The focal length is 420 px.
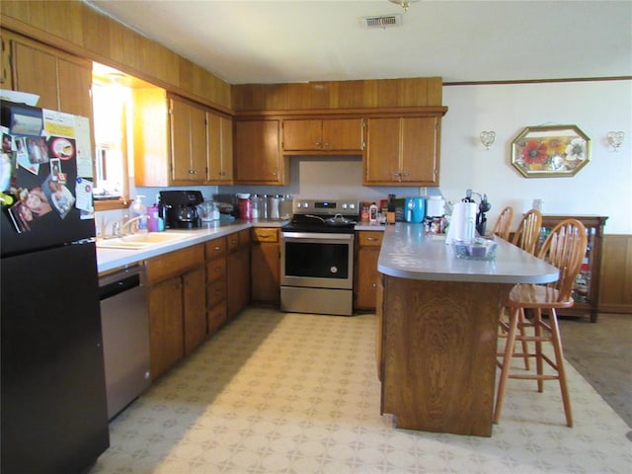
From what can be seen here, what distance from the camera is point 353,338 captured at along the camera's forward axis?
353 centimetres

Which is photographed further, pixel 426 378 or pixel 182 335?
pixel 182 335

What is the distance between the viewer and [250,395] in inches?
102

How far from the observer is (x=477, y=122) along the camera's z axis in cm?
438

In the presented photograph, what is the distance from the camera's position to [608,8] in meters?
2.58

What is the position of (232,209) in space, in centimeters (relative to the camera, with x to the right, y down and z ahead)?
(-92, -30, 460)

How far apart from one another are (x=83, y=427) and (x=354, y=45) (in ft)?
9.88

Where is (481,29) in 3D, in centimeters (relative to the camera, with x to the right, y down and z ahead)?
(115, -145, 290)

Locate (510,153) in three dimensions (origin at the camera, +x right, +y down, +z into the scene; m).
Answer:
(2.03, -0.87, 4.36)

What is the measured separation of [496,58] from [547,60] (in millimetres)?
484

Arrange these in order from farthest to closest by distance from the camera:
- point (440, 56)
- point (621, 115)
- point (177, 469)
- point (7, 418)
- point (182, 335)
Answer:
point (621, 115)
point (440, 56)
point (182, 335)
point (177, 469)
point (7, 418)

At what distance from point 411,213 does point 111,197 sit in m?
2.80

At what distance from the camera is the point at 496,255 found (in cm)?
238

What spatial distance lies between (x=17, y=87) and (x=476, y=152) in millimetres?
3963

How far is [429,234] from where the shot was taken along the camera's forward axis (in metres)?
3.25

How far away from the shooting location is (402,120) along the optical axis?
4.17 meters

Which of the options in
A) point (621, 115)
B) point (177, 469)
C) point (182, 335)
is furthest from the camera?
point (621, 115)

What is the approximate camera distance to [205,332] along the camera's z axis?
330 centimetres

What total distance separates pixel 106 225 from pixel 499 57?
3441 mm

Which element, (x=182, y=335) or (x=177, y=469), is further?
(x=182, y=335)

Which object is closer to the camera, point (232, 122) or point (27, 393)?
point (27, 393)

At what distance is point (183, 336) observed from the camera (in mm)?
2943

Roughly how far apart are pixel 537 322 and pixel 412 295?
1024 mm
